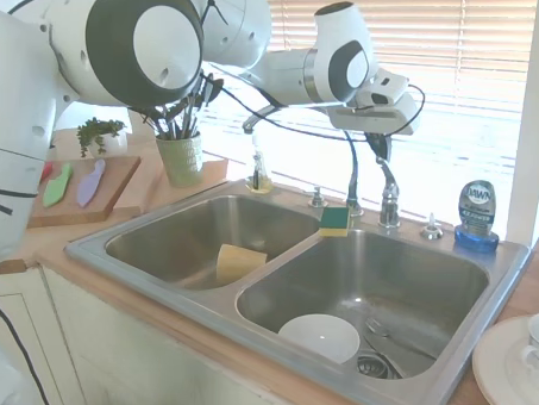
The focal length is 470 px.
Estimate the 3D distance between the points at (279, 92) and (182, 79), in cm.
37.0
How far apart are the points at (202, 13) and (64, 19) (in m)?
0.141
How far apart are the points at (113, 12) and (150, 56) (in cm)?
4.0
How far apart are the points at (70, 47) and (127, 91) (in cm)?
5.8
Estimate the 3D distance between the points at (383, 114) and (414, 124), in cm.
6.1
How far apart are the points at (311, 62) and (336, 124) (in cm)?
24.3
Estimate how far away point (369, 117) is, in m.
0.897
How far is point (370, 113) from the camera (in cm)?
89.2
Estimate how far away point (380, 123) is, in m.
0.892
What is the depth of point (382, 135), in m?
0.925
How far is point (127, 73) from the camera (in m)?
0.384
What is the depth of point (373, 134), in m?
0.938
